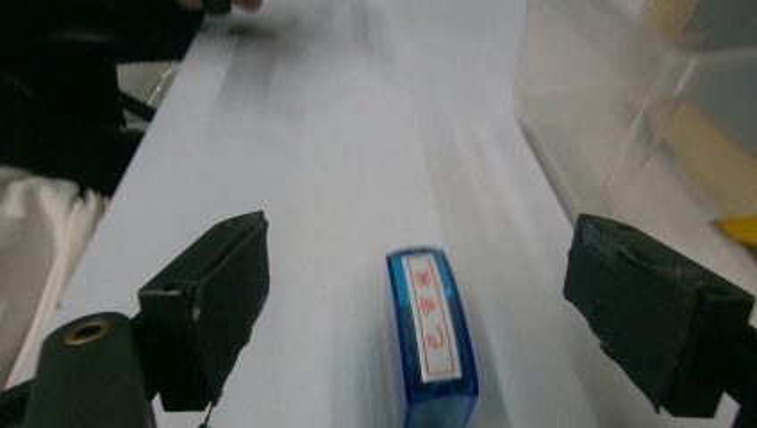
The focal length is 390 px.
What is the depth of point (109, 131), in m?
0.338
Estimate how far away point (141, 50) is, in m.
0.370
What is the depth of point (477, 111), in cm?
26.4
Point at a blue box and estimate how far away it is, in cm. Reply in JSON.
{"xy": [440, 378], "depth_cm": 9.7}
